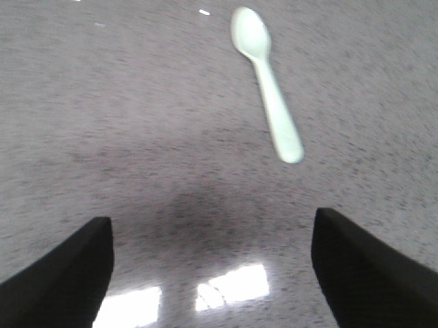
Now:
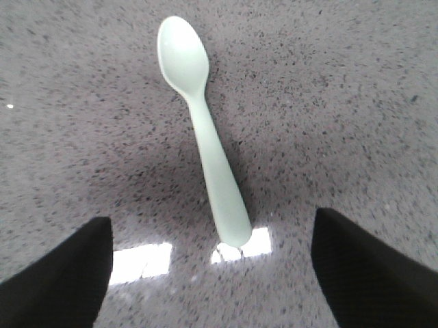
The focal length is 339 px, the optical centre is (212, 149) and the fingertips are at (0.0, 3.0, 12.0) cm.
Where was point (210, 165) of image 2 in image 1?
[274, 105]
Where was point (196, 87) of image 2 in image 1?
[260, 53]
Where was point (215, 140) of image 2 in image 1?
[277, 87]
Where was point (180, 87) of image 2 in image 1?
[248, 52]
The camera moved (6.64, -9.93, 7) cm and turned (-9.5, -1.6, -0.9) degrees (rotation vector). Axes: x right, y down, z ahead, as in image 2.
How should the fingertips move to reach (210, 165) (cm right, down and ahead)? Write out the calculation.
In image 1: (274, 105)
Lens distortion: small
Without the rotation = (274, 105) rotated by (9.5, 1.6, 0.9) degrees = (287, 47)
Shift in y = 47 - 165 = -118 px
Pixels from centre = 47 - 149 = -102 px
Depth = (focal length * move down - pixels from centre * move ahead) / shift = (339 * (-9.93) - (-102) * 7) / (-118) = (-3366.27 - (-714)) / (-118) = -2652.27 / (-118) = 22.5 cm
Right of the camera = (x - centre x) * depth / focal length = (210 - 212) * 22.5 / 339 = -0.1 cm
Down from the camera = (y - centre y) * depth / focal length = (165 - 149) * 22.5 / 339 = 1.1 cm
Offset = (right, down, depth) - fingertips = (-0.1, 1.1, 22.5) - (0.0, 3.0, 12.0) = (-0.1, -1.9, 10.5) cm
Between the fingers? no
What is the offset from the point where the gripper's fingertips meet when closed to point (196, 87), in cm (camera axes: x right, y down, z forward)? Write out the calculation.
In image 1: (260, 53)
Lens distortion: small
Without the rotation = (260, 53) rotated by (9.5, 1.6, 0.9) degrees = (275, -11)
Shift in y = -11 - 87 = -98 px
Pixels from centre = -11 - 149 = -160 px
Depth = (focal length * move down - pixels from centre * move ahead) / shift = (339 * (-9.93) - (-160) * 7) / (-98) = (-3366.27 - (-1120)) / (-98) = -2246.27 / (-98) = 22.9 cm
Right of the camera = (x - centre x) * depth / focal length = (196 - 212) * 22.9 / 339 = -1.1 cm
Down from the camera = (y - centre y) * depth / focal length = (87 - 149) * 22.9 / 339 = -4.2 cm
Offset = (right, down, depth) - fingertips = (-1.1, -4.2, 22.9) - (0.0, 3.0, 12.0) = (-1.1, -7.2, 10.9) cm
Between the fingers? no
